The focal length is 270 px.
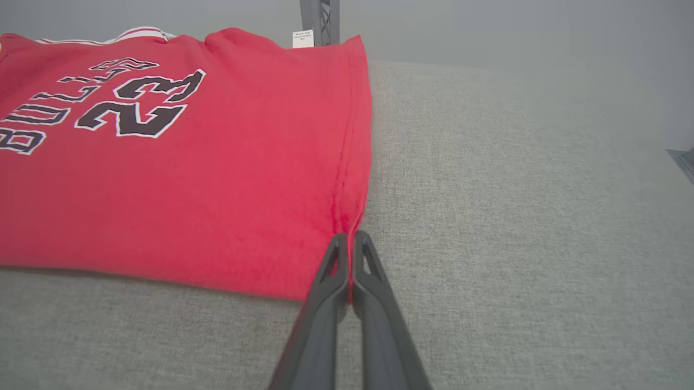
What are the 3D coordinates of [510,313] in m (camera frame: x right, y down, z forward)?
(0.081, 0.059, 0.128)

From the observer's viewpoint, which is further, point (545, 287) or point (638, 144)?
point (638, 144)

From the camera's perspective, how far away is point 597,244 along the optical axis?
0.155 m

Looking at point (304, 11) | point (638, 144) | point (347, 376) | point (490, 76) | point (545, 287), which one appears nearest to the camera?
point (347, 376)

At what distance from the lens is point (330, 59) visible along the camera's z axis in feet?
0.842

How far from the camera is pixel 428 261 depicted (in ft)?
0.465

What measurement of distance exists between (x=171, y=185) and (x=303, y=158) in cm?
7.8

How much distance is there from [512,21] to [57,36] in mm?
892

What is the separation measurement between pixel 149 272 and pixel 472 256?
16.5 centimetres

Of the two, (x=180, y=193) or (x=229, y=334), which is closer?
(x=229, y=334)

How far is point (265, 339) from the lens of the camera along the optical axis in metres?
0.114

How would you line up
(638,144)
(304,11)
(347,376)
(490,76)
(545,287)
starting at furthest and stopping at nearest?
(304,11)
(490,76)
(638,144)
(545,287)
(347,376)

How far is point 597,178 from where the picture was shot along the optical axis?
190 millimetres

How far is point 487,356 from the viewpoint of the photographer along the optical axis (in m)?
0.117

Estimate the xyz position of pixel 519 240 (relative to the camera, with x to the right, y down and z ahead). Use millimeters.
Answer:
(100, 26, 154)

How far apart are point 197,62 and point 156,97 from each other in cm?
5.8

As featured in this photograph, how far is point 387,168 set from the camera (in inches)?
7.21

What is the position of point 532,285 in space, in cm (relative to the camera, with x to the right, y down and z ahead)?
(9.8, 4.8, 13.8)

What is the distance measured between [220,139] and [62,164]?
96 mm

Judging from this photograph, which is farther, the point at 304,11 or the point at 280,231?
the point at 304,11

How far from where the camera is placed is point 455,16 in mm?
497

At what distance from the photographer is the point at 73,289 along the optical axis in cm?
12.4

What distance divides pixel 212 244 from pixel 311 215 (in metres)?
0.053
